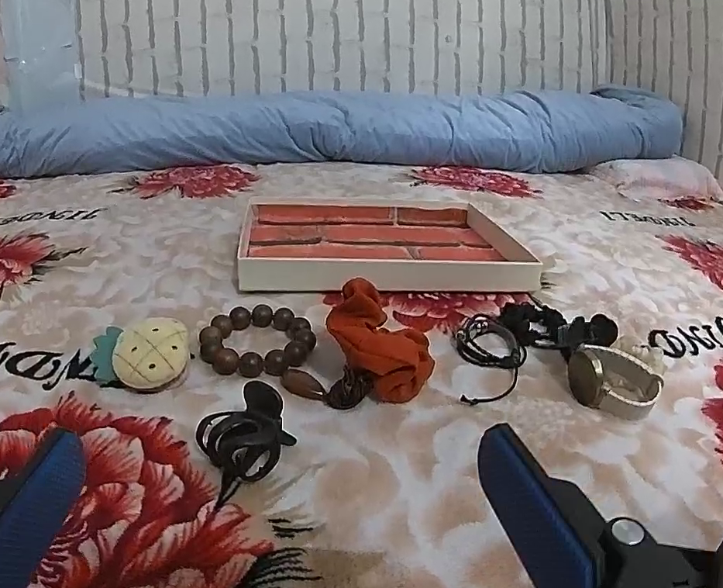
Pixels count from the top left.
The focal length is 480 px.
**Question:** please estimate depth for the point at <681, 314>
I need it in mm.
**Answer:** Approximately 484 millimetres.

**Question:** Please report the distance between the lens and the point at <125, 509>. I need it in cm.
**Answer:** It's about 21.1 centimetres away.

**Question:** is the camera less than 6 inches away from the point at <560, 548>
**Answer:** Yes.

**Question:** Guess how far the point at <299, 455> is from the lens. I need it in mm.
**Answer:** It's about 273 millimetres away.

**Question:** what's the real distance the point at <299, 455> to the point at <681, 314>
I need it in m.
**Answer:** Roughly 0.480 metres.

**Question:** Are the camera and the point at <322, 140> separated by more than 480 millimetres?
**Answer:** Yes.

